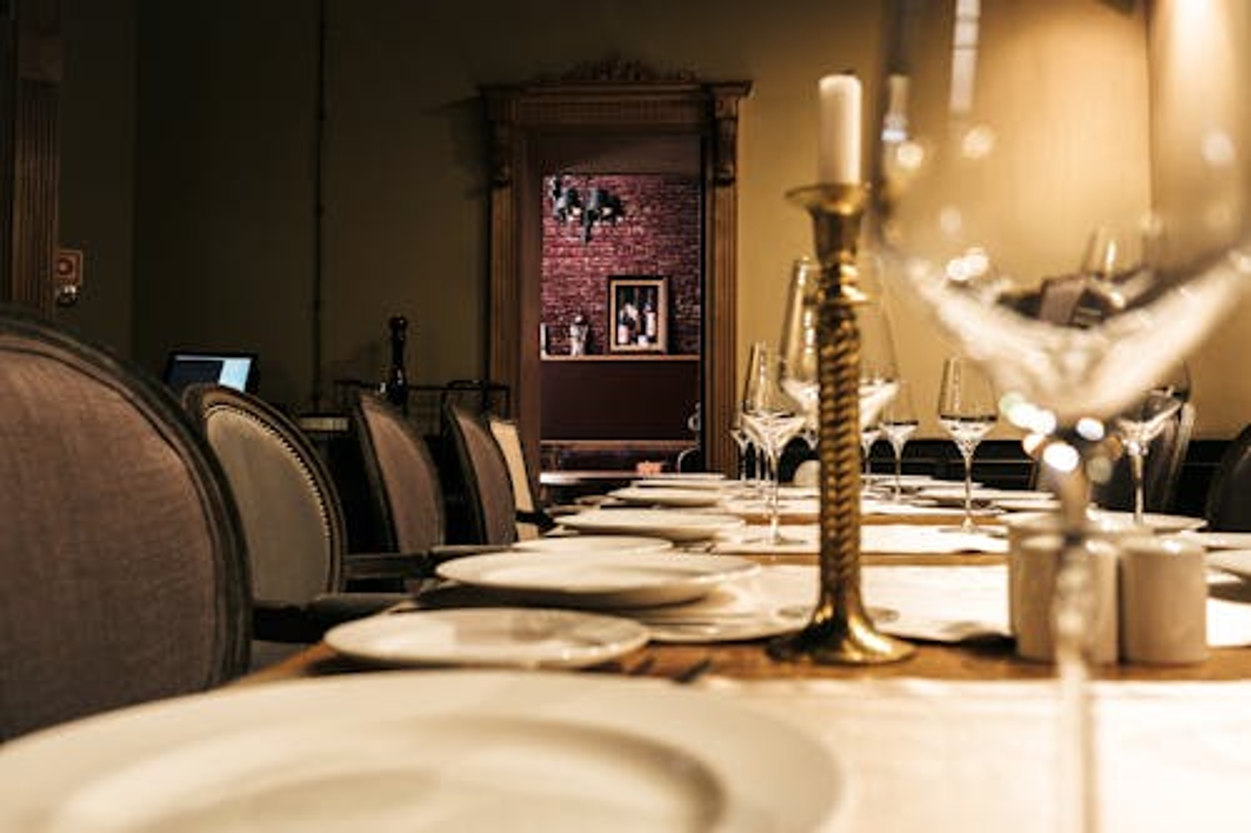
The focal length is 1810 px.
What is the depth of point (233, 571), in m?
1.491
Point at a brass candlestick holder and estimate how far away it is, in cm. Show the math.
Pixel: (839, 441)
Edges: (834, 186), (844, 661)
Size in pixels = sqrt((844 - 834)^2 + (661 - 186)^2) = 475 px
True size: about 28.2 cm
Depth = focal length * true size / size in pixels = 1810 * 28.2 / 475 = 107.5 cm
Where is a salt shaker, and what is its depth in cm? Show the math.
Pixel: (1164, 601)
Edges: (1159, 539), (1169, 664)
Size in pixels = sqrt((1169 - 1159)^2 + (664 - 539)^2) = 125 px
True size: about 7.4 cm
Depth = focal length * true size / size in pixels = 1810 * 7.4 / 125 = 107.2 cm
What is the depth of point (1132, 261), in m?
0.719
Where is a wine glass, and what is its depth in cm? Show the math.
Pixel: (769, 421)
Edges: (761, 341), (779, 541)
Size in pixels = sqrt((779 - 761)^2 + (541 - 341)^2) = 201 px
True size: about 20.3 cm
Depth = focal length * true size / size in pixels = 1810 * 20.3 / 201 = 182.8 cm
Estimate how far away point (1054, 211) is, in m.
0.722
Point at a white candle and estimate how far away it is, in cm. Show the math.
Pixel: (839, 131)
Edges: (839, 181), (841, 73)
Size in pixels = sqrt((841 - 839)^2 + (181 - 73)^2) = 108 px
True size: about 6.4 cm
Depth = focal length * true size / size in pixels = 1810 * 6.4 / 108 = 107.3 cm
